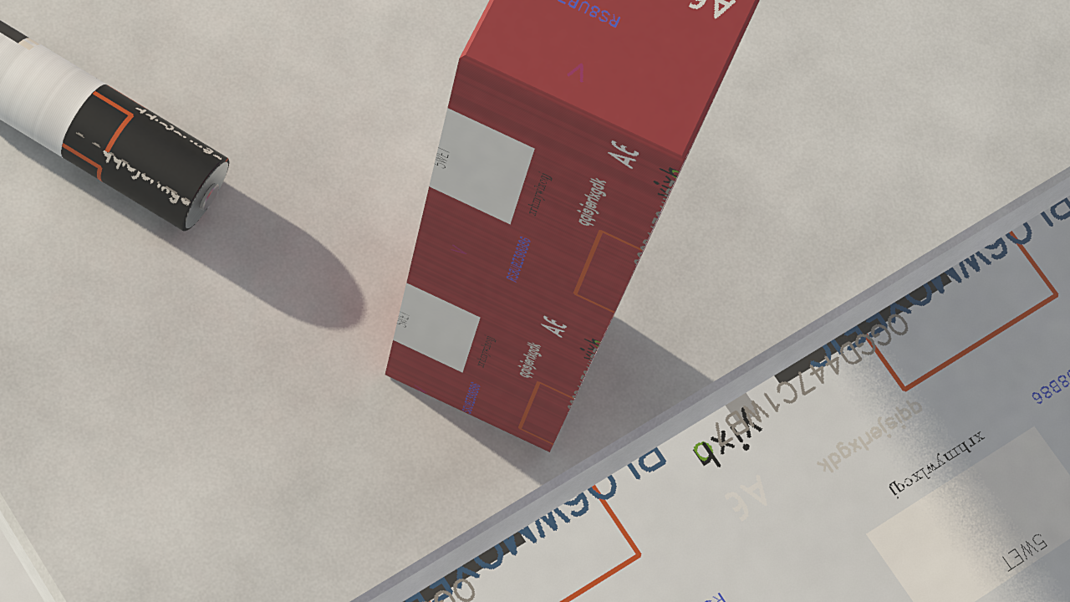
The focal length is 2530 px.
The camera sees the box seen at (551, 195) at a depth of 49 centimetres.
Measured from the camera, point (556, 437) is 61 centimetres away.
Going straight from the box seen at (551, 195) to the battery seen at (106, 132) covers 16 centimetres.
